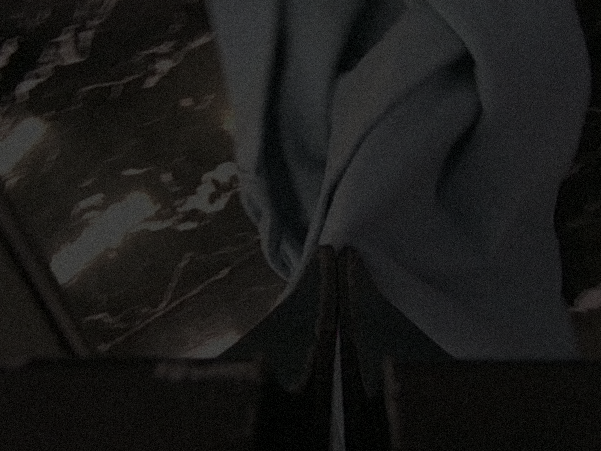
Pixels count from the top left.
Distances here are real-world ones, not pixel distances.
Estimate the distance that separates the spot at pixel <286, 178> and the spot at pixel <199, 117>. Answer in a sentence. The distance separating the spot at pixel <286, 178> and the spot at pixel <199, 117> is roughly 10.0 centimeters.
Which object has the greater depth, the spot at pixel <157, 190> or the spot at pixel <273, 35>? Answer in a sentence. Depth comparison of the spot at pixel <157, 190> and the spot at pixel <273, 35>: the farther is the spot at pixel <157, 190>.
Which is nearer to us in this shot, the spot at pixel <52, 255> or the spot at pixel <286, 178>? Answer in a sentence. The nearer to the camera, of the spot at pixel <52, 255> and the spot at pixel <286, 178>, is the spot at pixel <286, 178>.
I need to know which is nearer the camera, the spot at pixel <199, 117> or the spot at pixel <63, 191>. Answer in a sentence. Between the spot at pixel <63, 191> and the spot at pixel <199, 117>, the nearer to the camera turns out to be the spot at pixel <199, 117>.
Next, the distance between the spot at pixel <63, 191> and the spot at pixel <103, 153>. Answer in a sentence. The spot at pixel <103, 153> lies at a distance from the spot at pixel <63, 191> of about 5.7 centimeters.
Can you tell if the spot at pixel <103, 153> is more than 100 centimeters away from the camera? No
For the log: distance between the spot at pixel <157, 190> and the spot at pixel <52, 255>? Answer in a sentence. A straight line from the spot at pixel <157, 190> to the spot at pixel <52, 255> would be 13.0 centimeters long.
